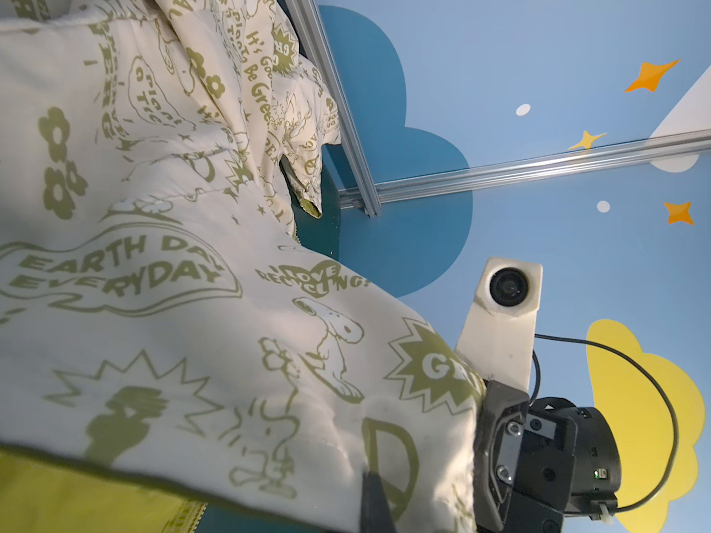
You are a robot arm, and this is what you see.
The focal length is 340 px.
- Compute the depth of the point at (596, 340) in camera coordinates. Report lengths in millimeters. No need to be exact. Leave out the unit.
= 644
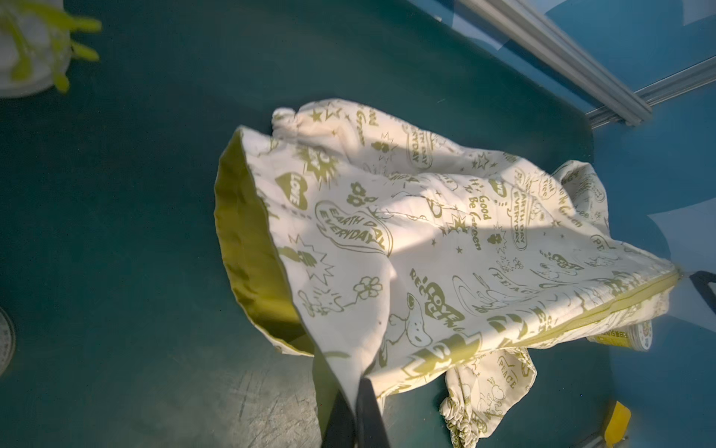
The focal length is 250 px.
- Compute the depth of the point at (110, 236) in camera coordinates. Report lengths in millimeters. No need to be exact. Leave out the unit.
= 200
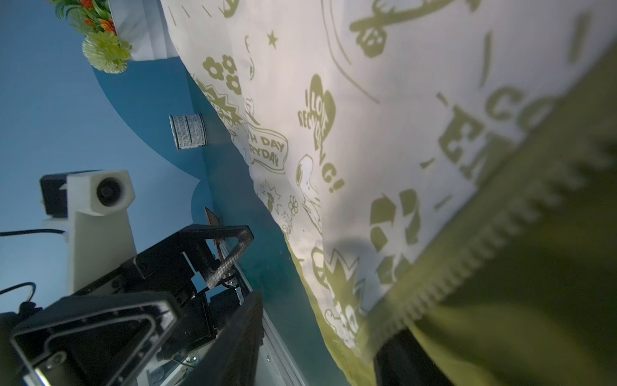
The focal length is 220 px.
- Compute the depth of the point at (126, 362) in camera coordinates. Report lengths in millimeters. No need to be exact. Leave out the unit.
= 113
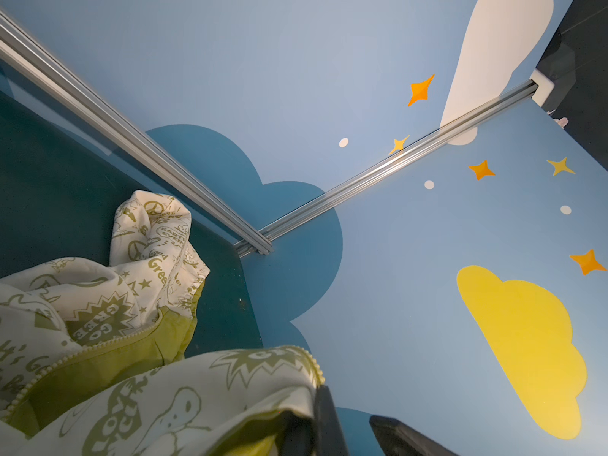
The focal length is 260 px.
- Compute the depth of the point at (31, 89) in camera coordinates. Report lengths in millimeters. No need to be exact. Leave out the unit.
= 342
